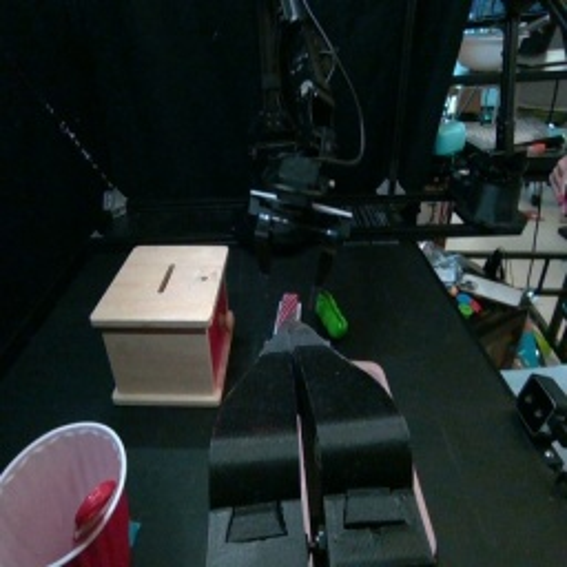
What is the distance between the camera and point (76,475)? Tell me briefly.

Maybe 34 centimeters.

From where this photo was taken, how far away is point (390,202)? Tell me briefly.

It's about 107 centimeters away.

Which of point (204,320) and point (382,339) is at the front, depth-wise? Tell me briefly.

Pretty sure it's point (204,320).

From this vantage point, how far off is point (508,198)? Tell me briefly.

Its depth is about 87 centimeters.

What is the direct line distance between point (142,384) and point (76,475)? Tell me briefly.

About 20 centimeters apart.

